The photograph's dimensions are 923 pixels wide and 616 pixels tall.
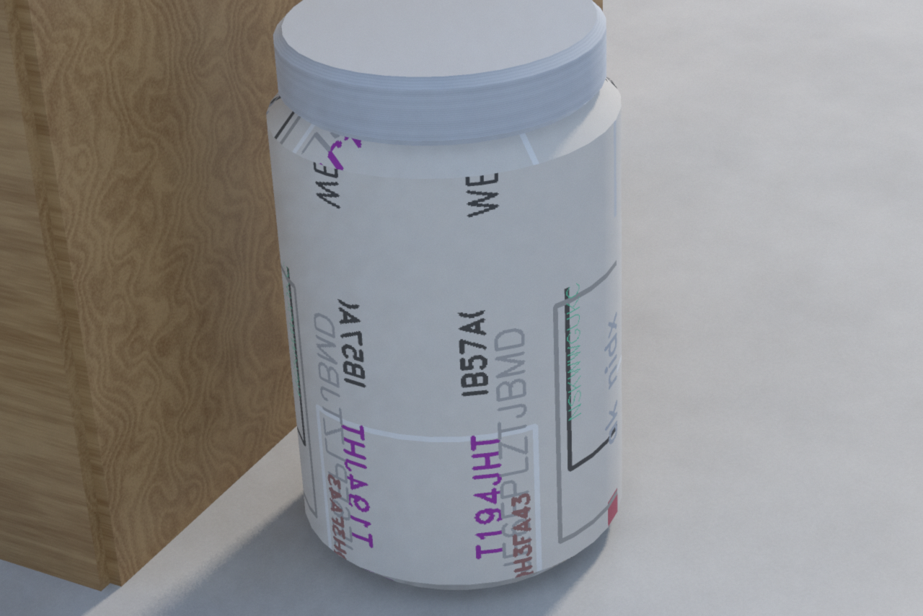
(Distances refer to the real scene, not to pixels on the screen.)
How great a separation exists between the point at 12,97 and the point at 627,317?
0.723 ft

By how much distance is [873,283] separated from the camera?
0.562m

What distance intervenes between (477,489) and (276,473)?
0.275 ft

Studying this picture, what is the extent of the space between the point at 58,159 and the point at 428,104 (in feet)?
0.262

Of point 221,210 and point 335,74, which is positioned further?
point 221,210

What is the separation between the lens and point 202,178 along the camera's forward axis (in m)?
0.444

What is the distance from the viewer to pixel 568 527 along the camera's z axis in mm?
435

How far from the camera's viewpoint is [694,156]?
0.647 m

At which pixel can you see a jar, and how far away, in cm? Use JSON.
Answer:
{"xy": [451, 280], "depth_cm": 39.4}

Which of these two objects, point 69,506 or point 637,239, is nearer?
point 69,506

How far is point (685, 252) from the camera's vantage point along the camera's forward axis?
584mm

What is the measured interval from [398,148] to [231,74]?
7.7 cm

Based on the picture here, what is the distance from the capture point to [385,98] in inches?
14.94

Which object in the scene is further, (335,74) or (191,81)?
(191,81)

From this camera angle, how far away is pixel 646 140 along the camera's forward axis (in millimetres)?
660

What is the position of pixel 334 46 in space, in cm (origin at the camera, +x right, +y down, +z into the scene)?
(-2.7, -5.4, 39.5)

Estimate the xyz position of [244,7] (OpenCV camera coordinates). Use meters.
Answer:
(-0.051, -0.071, 0.445)

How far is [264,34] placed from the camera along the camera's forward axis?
0.455 metres
